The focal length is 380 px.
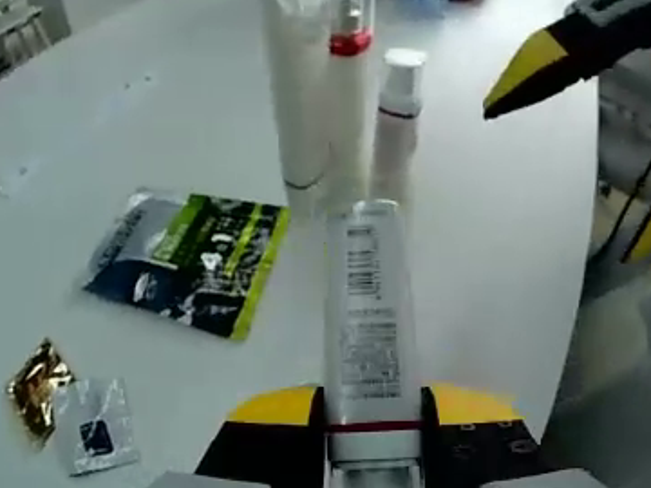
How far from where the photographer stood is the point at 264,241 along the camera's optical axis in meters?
0.290

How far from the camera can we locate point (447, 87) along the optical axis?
44.1 centimetres

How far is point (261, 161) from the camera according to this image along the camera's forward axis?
0.351m

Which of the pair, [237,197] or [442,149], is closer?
[237,197]

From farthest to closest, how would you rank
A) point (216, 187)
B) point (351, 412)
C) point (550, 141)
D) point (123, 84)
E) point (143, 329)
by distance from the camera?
point (123, 84) → point (550, 141) → point (216, 187) → point (143, 329) → point (351, 412)

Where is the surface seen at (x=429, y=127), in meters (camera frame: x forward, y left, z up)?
(0.383, -0.110, 0.124)

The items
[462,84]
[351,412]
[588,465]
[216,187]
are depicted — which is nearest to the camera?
[351,412]

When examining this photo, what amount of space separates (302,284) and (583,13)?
0.239 metres

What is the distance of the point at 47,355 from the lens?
0.228 meters

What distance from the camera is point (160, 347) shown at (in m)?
0.237

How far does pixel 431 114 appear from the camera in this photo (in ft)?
1.305

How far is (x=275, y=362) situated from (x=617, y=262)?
0.272 m

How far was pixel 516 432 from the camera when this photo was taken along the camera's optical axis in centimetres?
7.3

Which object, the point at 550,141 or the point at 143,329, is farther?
the point at 550,141

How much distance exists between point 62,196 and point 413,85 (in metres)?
0.361

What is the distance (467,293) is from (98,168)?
1.255ft

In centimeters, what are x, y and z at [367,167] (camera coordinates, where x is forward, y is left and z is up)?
(34.3, -3.9, 7.0)

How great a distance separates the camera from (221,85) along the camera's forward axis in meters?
0.454

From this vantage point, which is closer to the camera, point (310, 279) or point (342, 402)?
point (342, 402)

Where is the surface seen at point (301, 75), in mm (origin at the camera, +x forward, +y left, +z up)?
(211, 16, 100)

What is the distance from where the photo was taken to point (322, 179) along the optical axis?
28.8 cm

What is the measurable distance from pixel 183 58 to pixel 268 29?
433 millimetres

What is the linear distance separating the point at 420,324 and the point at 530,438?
175 mm
